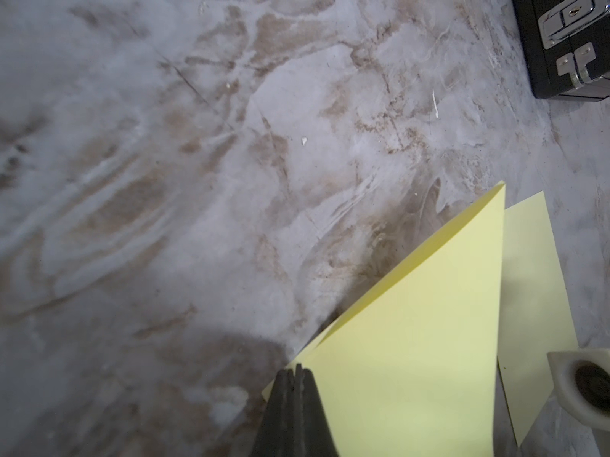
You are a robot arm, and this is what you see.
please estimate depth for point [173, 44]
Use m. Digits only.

0.080

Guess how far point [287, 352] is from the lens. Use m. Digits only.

0.088

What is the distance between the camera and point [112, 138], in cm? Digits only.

7.0

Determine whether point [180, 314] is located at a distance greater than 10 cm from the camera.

no

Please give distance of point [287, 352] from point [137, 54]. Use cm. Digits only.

10.0

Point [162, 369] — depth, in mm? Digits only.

69

